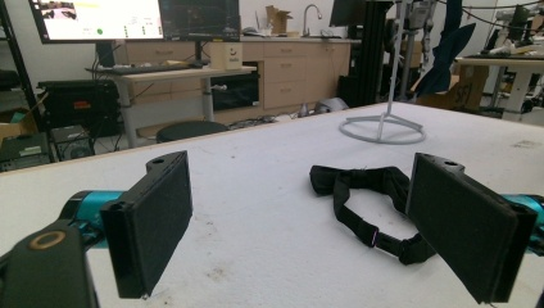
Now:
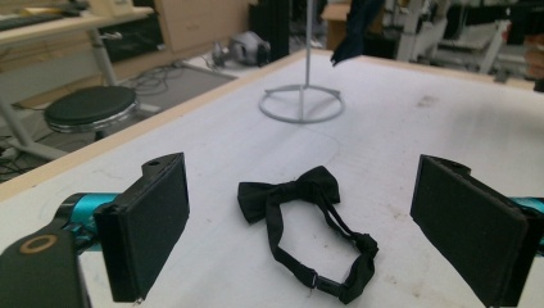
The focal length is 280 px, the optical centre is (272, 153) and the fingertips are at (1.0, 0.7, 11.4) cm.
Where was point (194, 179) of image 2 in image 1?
[273, 163]
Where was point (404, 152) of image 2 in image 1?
[491, 175]
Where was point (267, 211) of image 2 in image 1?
[335, 184]
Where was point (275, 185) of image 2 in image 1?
[346, 170]
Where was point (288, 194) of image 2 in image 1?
[358, 180]
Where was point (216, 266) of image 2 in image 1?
[281, 215]
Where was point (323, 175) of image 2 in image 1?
[396, 173]
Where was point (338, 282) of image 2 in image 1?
[400, 240]
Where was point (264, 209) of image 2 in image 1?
[333, 184]
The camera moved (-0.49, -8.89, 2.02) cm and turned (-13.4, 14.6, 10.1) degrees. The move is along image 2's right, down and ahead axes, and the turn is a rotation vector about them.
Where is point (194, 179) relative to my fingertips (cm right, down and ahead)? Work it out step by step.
In image 1: (273, 163)
Lens distortion: small
With the camera's turn undone = (273, 163) rotated by (13.4, -14.6, -10.1) degrees = (195, 102)
Shift in y = 102 - 179 = -77 px
Pixels from centre = 102 - 153 = -51 px
Depth = (focal length * move down - pixels from centre * move ahead) / shift = (280 * (-8.89) - (-51) * 2.02) / (-77) = (-2489.2 - (-103.02)) / (-77) = -2386.18 / (-77) = 31.0 cm
Right of the camera = (x - centre x) * depth / focal length = (194 - 272) * 31.0 / 280 = -8.6 cm
Down from the camera = (y - centre y) * depth / focal length = (179 - 153) * 31.0 / 280 = 2.9 cm
Offset = (right, down, depth) - fingertips = (-8.6, 2.9, 31.0) - (1.0, 0.7, 11.4) = (-9.6, 2.2, 19.6) cm
Between the fingers? no
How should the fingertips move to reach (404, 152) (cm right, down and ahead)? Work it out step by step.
In image 1: (491, 175)
Lens distortion: small
With the camera's turn undone = (491, 175) rotated by (13.4, -14.6, -10.1) degrees = (392, 82)
Shift in y = 82 - 152 = -70 px
Pixels from centre = 82 - 153 = -71 px
Depth = (focal length * move down - pixels from centre * move ahead) / shift = (280 * (-8.89) - (-71) * 2.02) / (-70) = (-2489.2 - (-143.42)) / (-70) = -2345.78 / (-70) = 33.5 cm
Right of the camera: about 16.1 cm
Down from the camera: about -0.2 cm
Offset = (right, down, depth) - fingertips = (16.1, -0.2, 33.5) - (1.0, 0.7, 11.4) = (15.1, -0.9, 22.1) cm
Between the fingers? no
